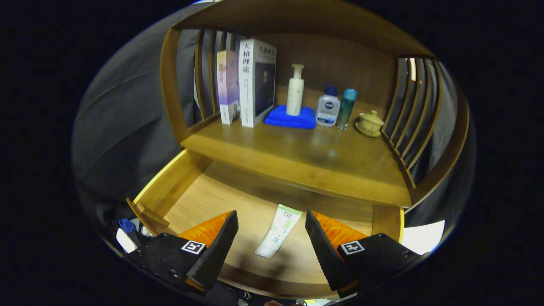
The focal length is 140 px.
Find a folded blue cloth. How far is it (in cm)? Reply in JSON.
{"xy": [291, 119], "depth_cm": 34.2}
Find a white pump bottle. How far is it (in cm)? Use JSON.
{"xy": [295, 91], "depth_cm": 33.3}
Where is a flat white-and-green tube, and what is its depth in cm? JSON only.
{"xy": [278, 231], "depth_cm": 23.2}
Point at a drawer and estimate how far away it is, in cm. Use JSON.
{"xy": [170, 187], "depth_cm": 24.8}
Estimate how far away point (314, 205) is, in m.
0.294
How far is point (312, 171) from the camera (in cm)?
22.3
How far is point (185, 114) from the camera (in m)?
0.676
